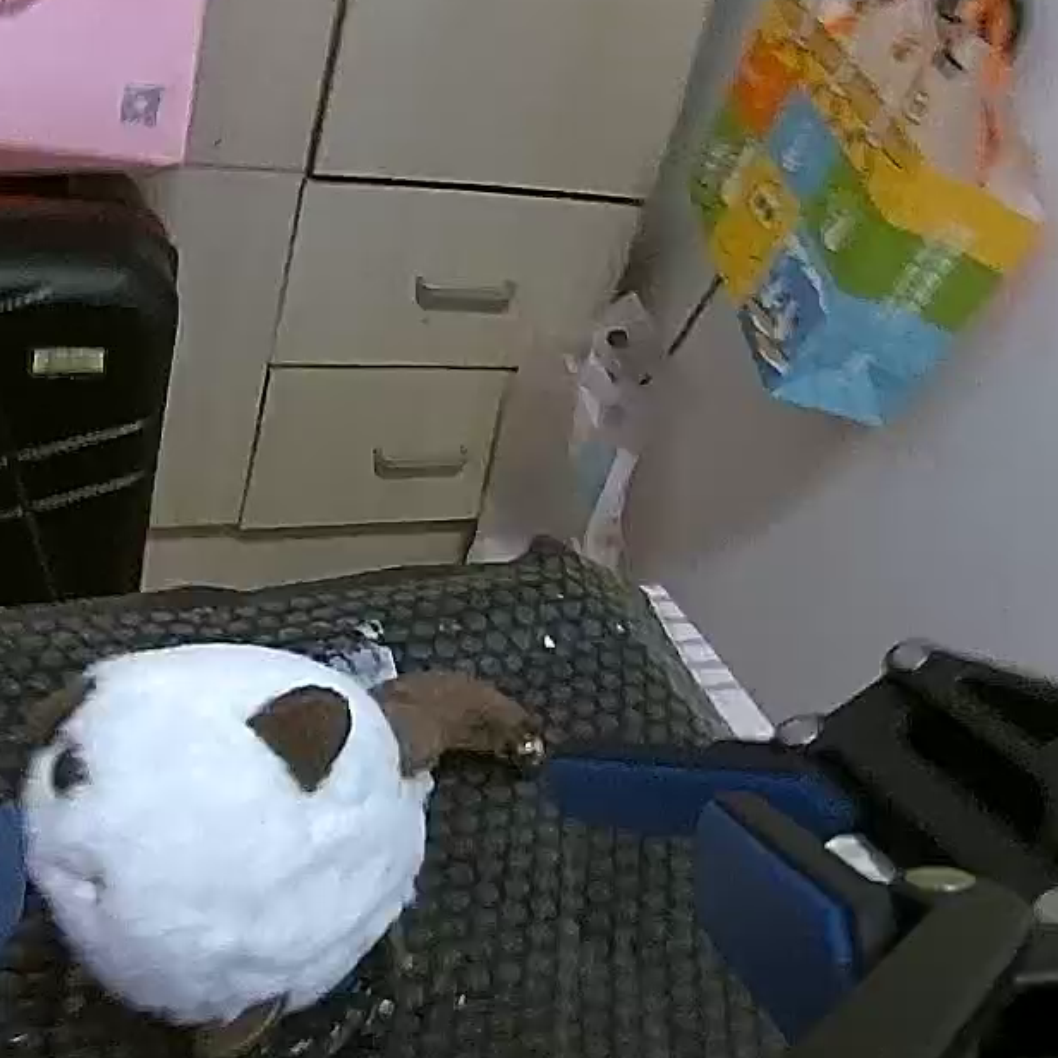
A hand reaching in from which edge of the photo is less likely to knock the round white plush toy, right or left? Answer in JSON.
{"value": "right"}
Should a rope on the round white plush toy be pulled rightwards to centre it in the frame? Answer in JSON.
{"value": "yes"}
